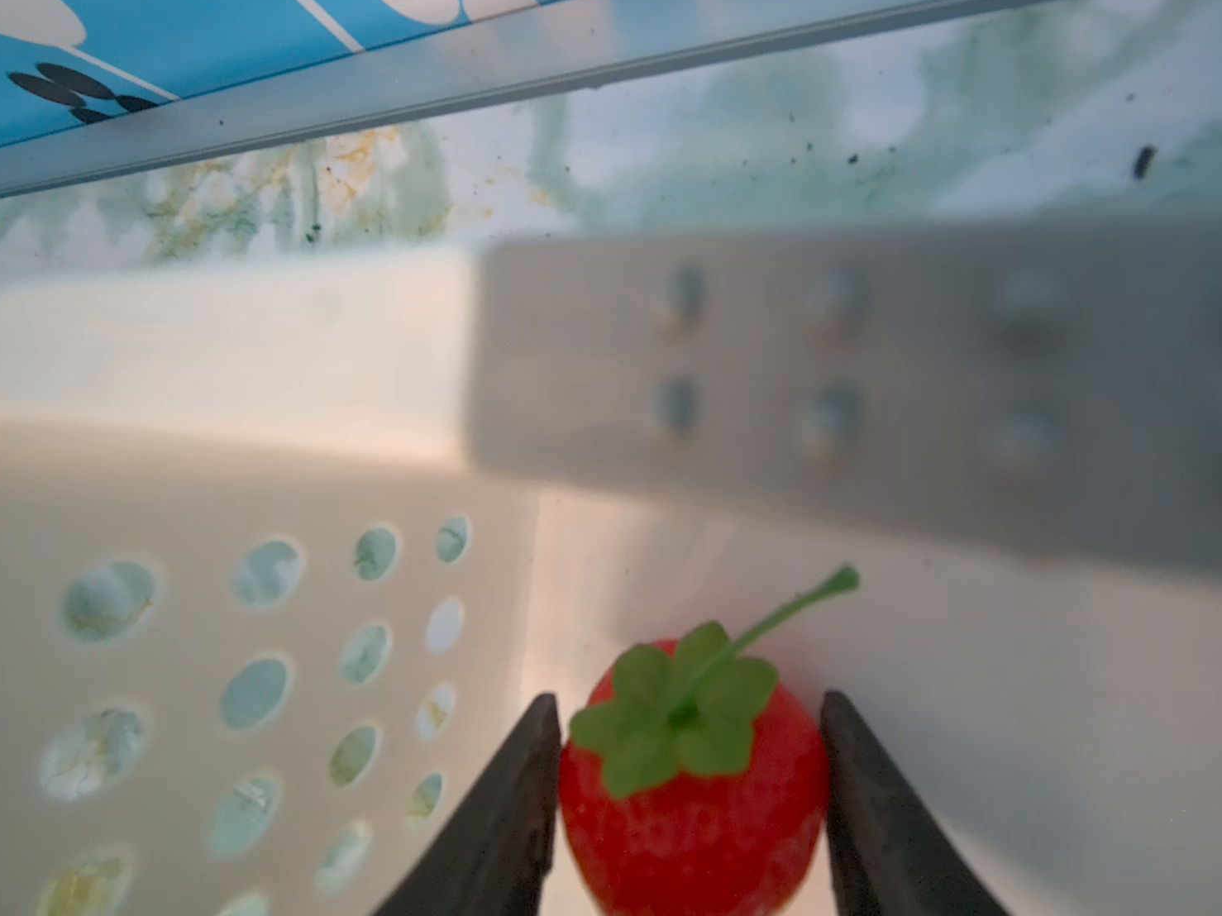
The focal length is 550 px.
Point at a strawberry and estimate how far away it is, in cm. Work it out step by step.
Position in the image: (695, 783)
Edge pixels: (572, 719), (824, 754)
Span in pixels = √((824 - 572)² + (754 - 719)²) = 254 px
Physical span ≈ 3.8 cm
Depth = focal length × physical span / span in pixels = 550 × 3.8 / 254 = 8.2 cm
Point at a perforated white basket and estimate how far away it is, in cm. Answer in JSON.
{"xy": [342, 600], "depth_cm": 8.2}
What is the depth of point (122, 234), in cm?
18.8
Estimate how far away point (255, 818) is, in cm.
7.3
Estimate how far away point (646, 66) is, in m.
0.121
